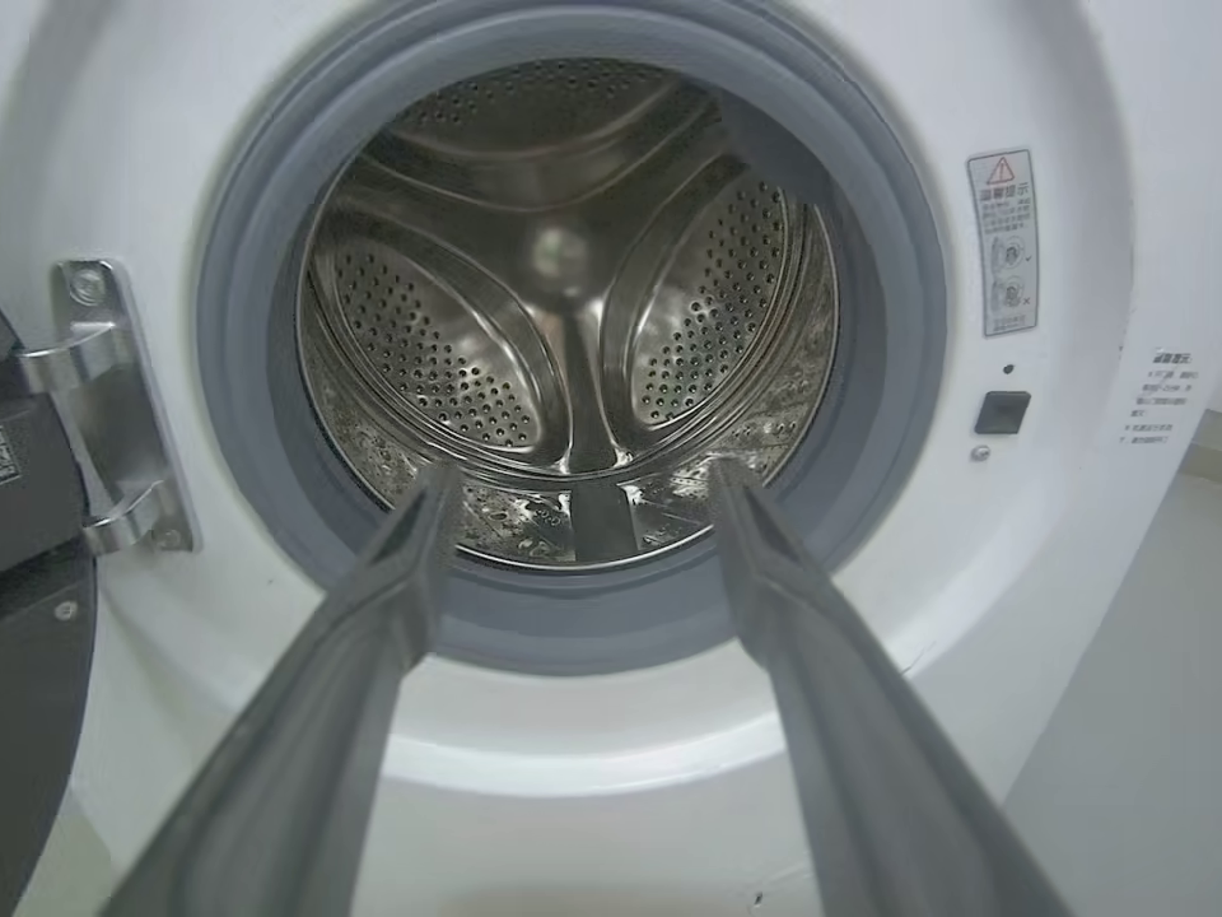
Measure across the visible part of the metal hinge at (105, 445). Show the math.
True span ≈ 12.2 cm
Endpoints: (56, 265), (132, 544)
Apparent span = √((132 - 56)² + (544 - 265)²) = 289 px
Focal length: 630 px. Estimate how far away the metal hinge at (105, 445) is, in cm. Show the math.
Depth = focal length · true span / apparent span = 630 · 12.2 / 289 = 26.6 cm
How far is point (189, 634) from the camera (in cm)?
33.0
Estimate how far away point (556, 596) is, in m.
0.403
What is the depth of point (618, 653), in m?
0.366
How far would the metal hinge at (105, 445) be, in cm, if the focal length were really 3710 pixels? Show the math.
Depth = focal length · true span / apparent span = 3710 · 12.2 / 289 = 156.6 cm
